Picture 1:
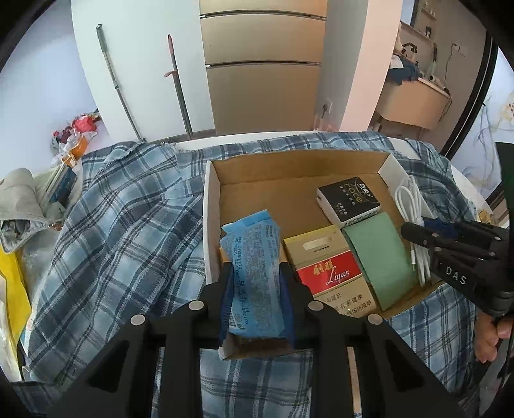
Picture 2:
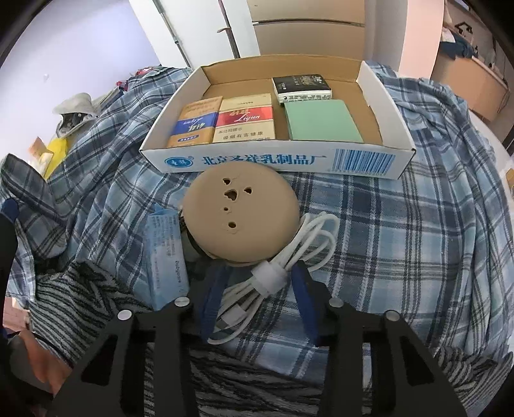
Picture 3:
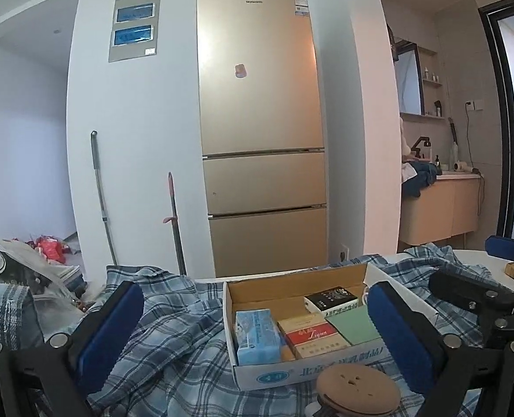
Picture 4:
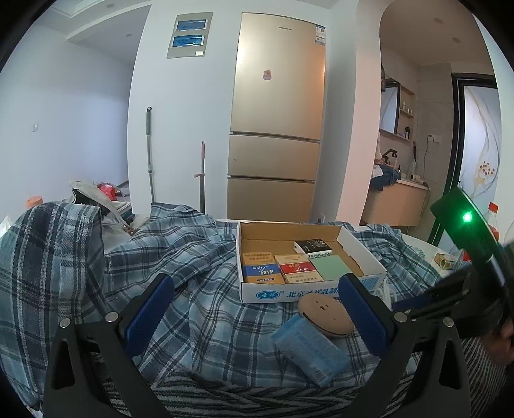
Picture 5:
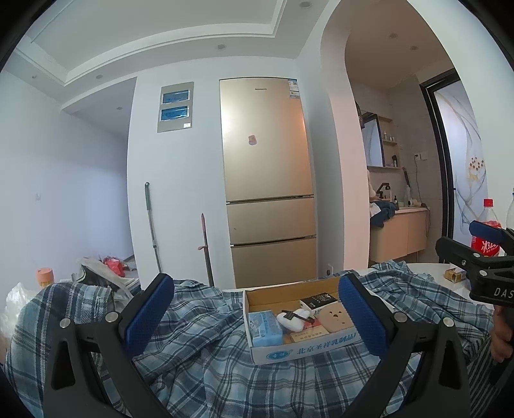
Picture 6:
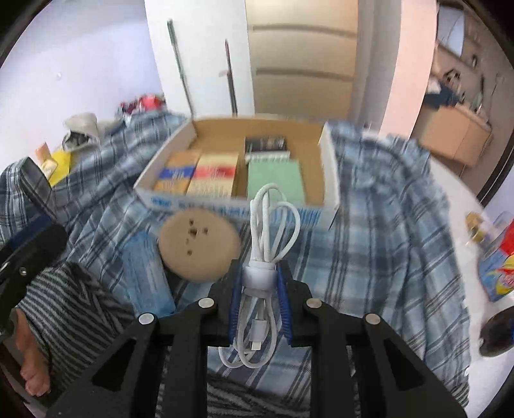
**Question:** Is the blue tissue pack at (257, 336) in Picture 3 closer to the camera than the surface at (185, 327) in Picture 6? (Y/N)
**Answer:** N

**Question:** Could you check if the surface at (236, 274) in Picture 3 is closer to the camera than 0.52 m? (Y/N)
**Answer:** N

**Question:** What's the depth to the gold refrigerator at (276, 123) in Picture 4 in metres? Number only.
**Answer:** 0.995

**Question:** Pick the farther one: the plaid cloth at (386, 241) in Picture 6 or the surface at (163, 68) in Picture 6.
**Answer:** surface at (163, 68) in Picture 6

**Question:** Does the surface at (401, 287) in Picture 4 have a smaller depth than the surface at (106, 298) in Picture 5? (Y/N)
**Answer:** N

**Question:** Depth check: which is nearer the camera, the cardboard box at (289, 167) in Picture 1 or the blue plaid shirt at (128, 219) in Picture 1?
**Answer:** blue plaid shirt

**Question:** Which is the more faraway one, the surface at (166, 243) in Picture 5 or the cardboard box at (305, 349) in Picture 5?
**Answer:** surface at (166, 243) in Picture 5

